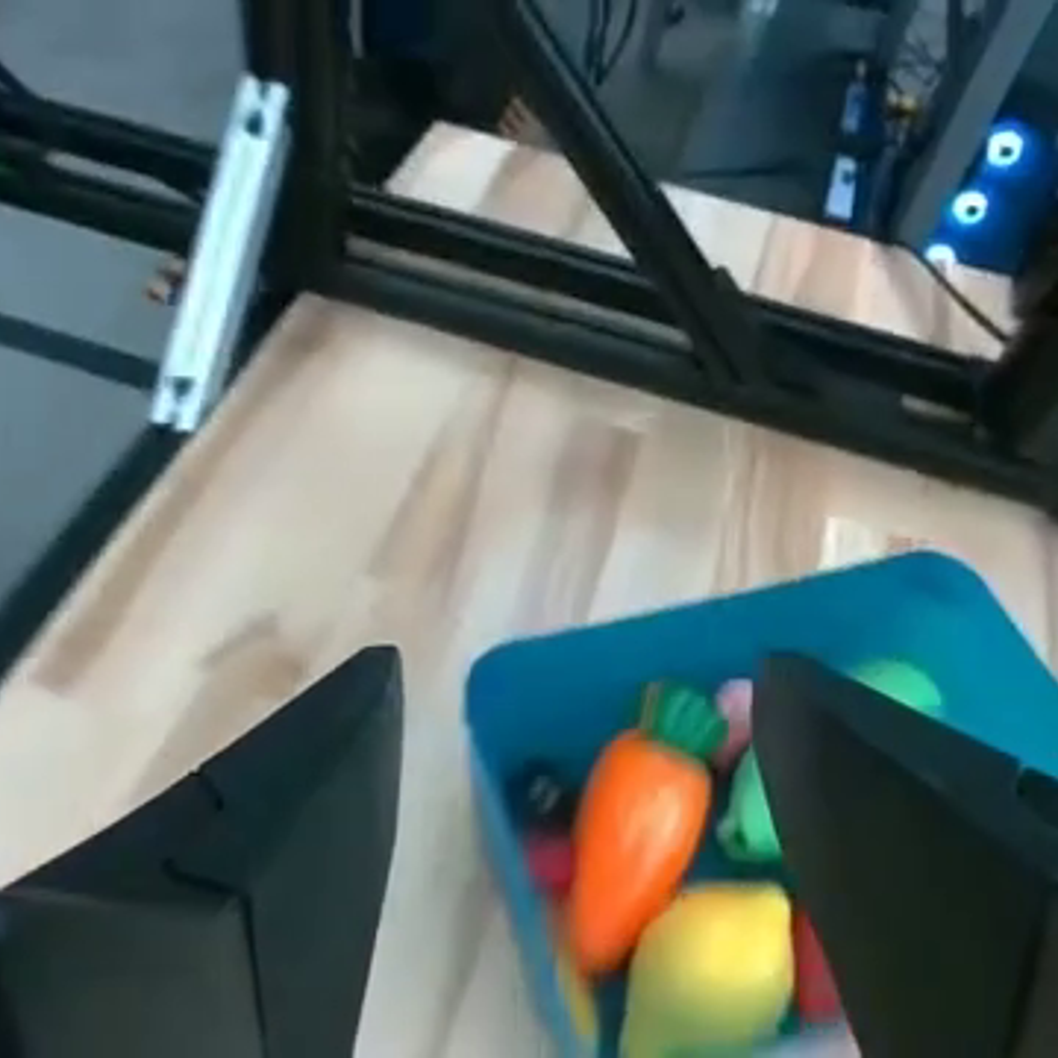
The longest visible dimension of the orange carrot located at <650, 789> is 6.6cm.
